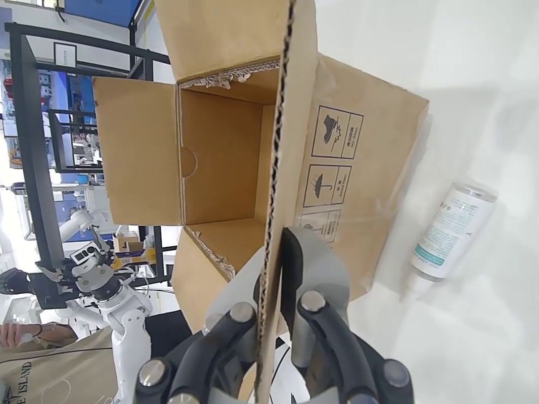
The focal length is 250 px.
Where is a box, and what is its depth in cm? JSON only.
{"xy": [245, 148], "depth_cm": 43.2}
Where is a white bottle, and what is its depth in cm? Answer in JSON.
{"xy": [466, 207], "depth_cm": 20.9}
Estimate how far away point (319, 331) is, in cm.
7.6
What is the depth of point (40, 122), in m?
0.74
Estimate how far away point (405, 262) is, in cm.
29.7
